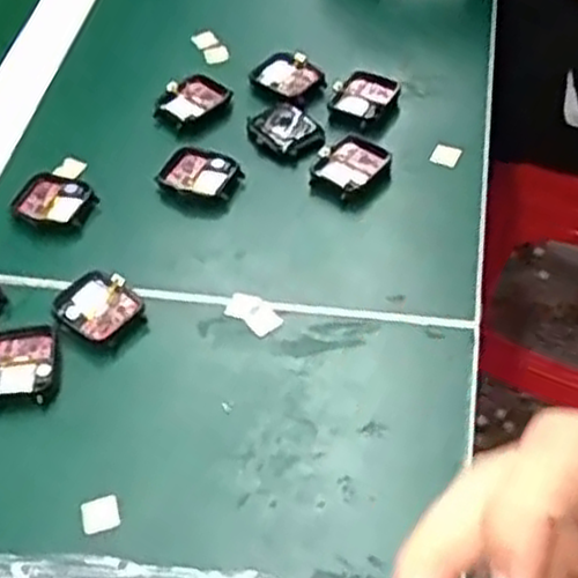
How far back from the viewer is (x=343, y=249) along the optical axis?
0.488 m

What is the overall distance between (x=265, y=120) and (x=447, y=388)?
0.221 m

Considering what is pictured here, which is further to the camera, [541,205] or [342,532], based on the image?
[541,205]

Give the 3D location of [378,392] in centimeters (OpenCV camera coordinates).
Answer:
(4.4, 5.1, 42.6)

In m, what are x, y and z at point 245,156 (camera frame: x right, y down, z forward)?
(-0.027, -0.081, 0.538)

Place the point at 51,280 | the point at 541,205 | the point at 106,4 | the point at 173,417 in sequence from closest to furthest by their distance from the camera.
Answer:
the point at 173,417
the point at 51,280
the point at 106,4
the point at 541,205

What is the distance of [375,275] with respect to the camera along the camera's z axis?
474mm

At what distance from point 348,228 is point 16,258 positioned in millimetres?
190

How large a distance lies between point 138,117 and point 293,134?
0.356ft

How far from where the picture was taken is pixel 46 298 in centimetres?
47.0

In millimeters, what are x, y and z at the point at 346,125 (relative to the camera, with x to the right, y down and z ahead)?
(36, -102, 550)

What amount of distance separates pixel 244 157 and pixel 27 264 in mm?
144

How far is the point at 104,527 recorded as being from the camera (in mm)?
391

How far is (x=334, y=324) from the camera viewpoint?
458 millimetres

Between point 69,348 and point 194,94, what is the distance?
205 mm

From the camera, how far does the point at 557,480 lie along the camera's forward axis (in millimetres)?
196

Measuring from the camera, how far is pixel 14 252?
19.77 inches

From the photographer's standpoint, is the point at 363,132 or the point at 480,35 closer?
the point at 363,132

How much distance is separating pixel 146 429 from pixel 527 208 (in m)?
0.718

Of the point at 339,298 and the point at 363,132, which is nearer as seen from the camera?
the point at 339,298

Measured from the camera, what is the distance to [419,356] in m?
0.444

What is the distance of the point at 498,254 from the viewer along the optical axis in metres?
1.088

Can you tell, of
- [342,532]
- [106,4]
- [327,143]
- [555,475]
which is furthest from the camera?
[106,4]
